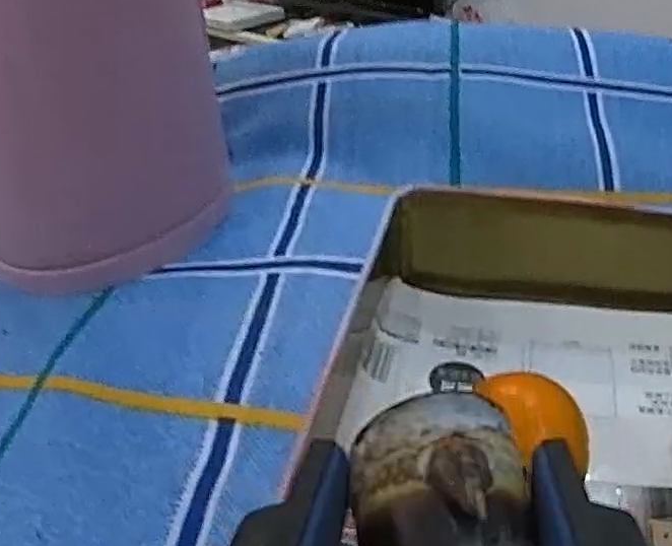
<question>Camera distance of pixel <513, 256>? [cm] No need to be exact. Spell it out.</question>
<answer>twenty-two centimetres</answer>
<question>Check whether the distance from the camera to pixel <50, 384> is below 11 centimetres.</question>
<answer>nope</answer>
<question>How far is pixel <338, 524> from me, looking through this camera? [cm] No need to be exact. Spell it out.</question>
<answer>eleven centimetres</answer>
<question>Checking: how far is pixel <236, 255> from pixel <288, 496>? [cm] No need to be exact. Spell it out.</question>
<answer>nineteen centimetres</answer>
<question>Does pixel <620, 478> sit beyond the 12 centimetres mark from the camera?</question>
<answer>yep</answer>
